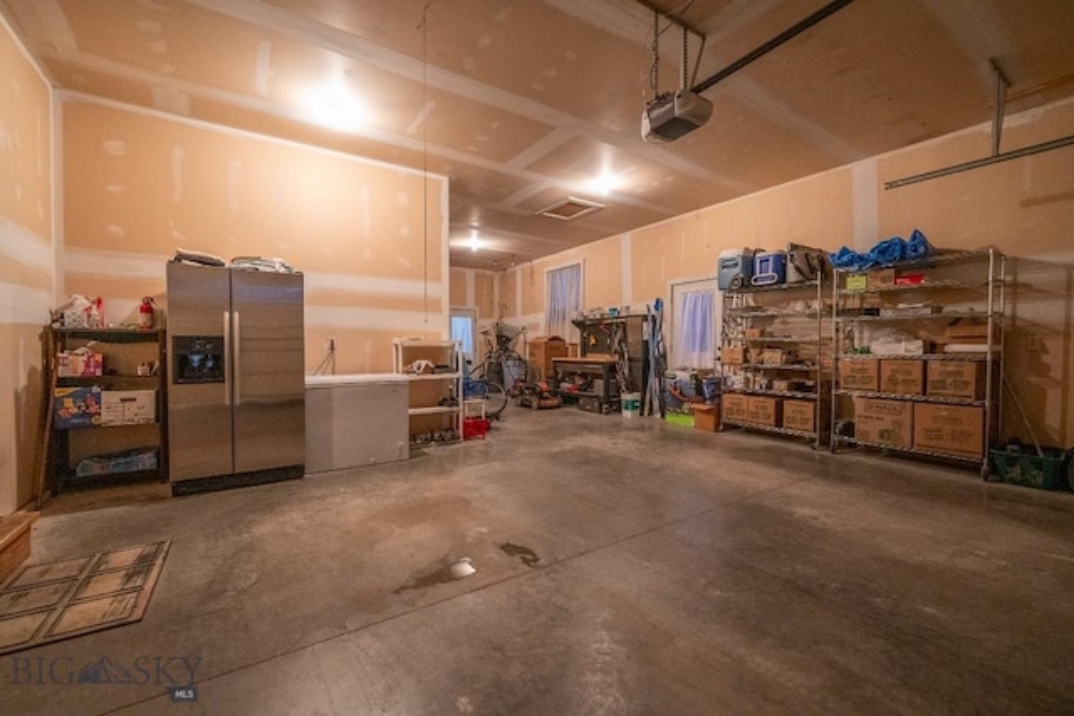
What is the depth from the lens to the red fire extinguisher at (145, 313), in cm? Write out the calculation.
Edge pixels: (146, 296), (146, 329)
True size parallel to the image plane ≈ 28.6 cm
Apparent size = 329 − 296 = 33 px
Focal length ≈ 430 px
Distance = focal length × true size / apparent size = 430 × 28.6 / 33 = 372.7 cm
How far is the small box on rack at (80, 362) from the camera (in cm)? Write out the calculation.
Edge pixels: (56, 362), (104, 362)
True size parallel to the image plane ≈ 37.9 cm
Apparent size = 104 − 56 = 48 px
Distance = focal length × true size / apparent size = 430 × 37.9 / 48 = 339.5 cm
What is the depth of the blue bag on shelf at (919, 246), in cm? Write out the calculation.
Edge pixels: (916, 228), (916, 261)
True size parallel to the image plane ≈ 32.1 cm
Apparent size = 261 − 228 = 33 px
Distance = focal length × true size / apparent size = 430 × 32.1 / 33 = 418.3 cm
